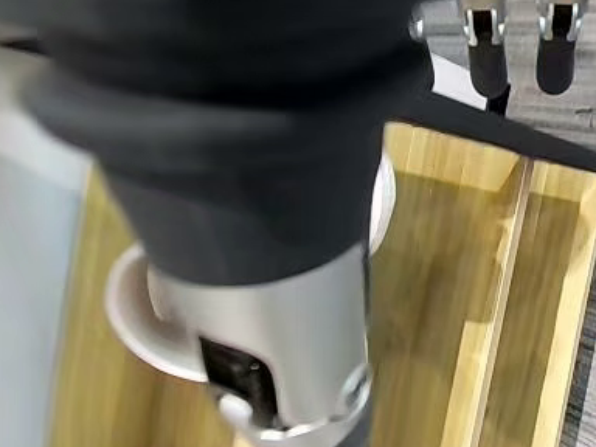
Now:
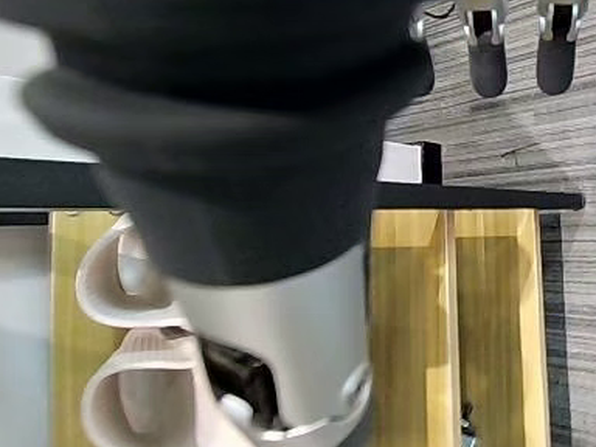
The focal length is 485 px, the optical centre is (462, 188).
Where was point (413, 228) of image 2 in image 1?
[485, 169]
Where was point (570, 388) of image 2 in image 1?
[592, 371]
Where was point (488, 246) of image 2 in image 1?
[544, 206]
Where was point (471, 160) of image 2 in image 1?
[540, 109]
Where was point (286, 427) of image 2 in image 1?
on the gripper
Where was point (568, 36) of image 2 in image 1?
on the gripper
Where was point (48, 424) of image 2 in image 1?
[60, 287]
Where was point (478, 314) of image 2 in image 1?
[518, 275]
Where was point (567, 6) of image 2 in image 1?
on the gripper
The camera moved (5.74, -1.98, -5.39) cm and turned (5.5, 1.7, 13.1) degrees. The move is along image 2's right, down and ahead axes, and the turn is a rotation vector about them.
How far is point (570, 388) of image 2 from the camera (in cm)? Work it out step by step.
Match in image 1: (592, 371)
Lens distortion: small
Corrected for the turn = (592, 371) rotated by (-5.5, -1.7, -13.1) degrees = (626, 390)
Parallax in x = 626 − 570 = 56 px
Pixels from centre = 626 − 462 = 164 px
Depth = (focal length × move right − pixels from centre × move ahead) ÷ parallax = (485 × 5.74 − 164 × (-5.39)) ÷ 56 = (2783.9 − (-883.96)) ÷ 56 = 3667.86 ÷ 56 = 65.5 cm
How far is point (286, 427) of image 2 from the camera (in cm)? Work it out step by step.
Match in image 1: it moves with the camera, so can't triangulate
Depth by eye ≈ 7.5 cm
